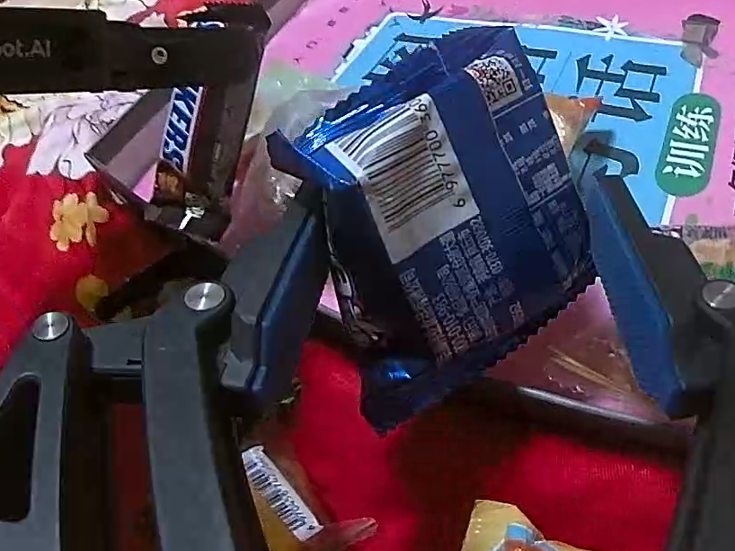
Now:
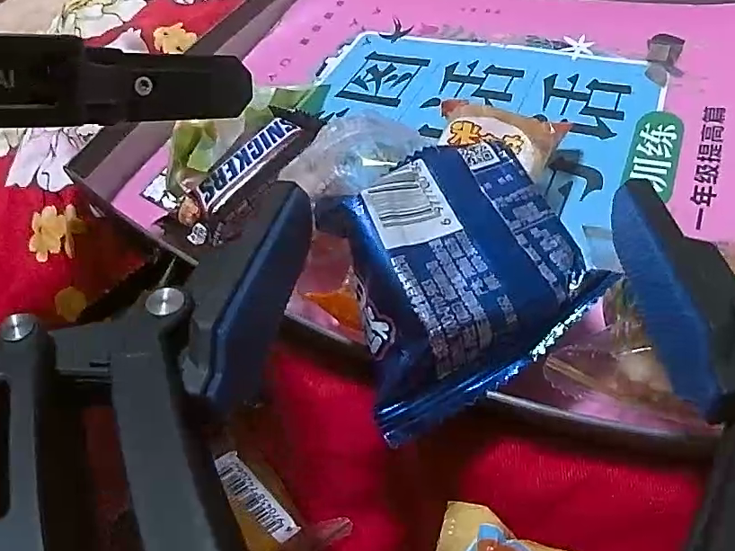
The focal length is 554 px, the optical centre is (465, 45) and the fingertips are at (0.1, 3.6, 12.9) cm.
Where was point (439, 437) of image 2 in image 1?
[470, 432]
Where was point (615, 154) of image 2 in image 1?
[651, 137]
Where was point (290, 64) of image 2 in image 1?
[317, 46]
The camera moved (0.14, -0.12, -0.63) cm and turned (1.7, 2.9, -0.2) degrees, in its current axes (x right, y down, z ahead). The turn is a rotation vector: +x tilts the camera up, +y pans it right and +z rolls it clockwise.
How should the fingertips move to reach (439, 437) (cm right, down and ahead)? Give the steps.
In image 1: (470, 432)
Lens distortion: too large to triangulate
Depth by eye ≈ 11.8 cm
Right of the camera ≈ -0.7 cm
Down from the camera ≈ 10.3 cm
Offset = (right, down, depth) - fingertips = (-0.7, 10.3, 11.8) - (0.1, 3.6, 12.9) = (-0.8, 6.7, -1.1) cm
Between the fingers? no
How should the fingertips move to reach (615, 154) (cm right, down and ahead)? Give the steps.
In image 1: (651, 137)
Lens distortion: small
With the camera's turn undone = (651, 137) rotated by (-1.7, -2.9, 0.2) degrees = (621, 153)
Parallax in x = 621 - 615 = 6 px, too small to triangulate
Depth by eye ≈ 20.3 cm
Right of the camera ≈ 5.7 cm
Down from the camera ≈ 4.2 cm
Offset = (right, down, depth) - fingertips = (5.7, 4.2, 20.3) - (0.1, 3.6, 12.9) = (5.6, 0.6, 7.4) cm
Between the fingers? no
